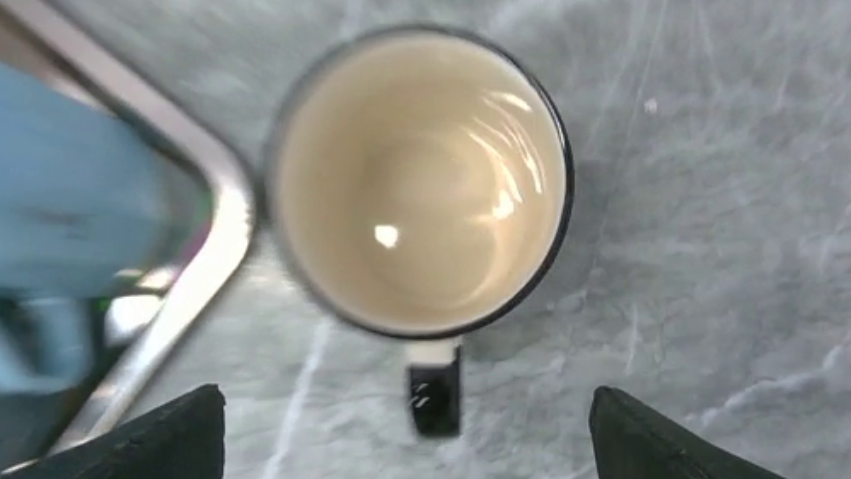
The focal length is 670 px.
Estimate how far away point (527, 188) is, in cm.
20.6
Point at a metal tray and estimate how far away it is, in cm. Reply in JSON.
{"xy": [11, 24], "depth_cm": 28.1}
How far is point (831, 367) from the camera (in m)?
0.269
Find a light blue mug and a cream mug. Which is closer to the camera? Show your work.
Light blue mug: pixel (14, 191), depth ≈ 19.7 cm
Cream mug: pixel (423, 161), depth ≈ 27.3 cm
Depths: 19.7 < 27.3
Closer: light blue mug
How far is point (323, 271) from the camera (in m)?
0.202
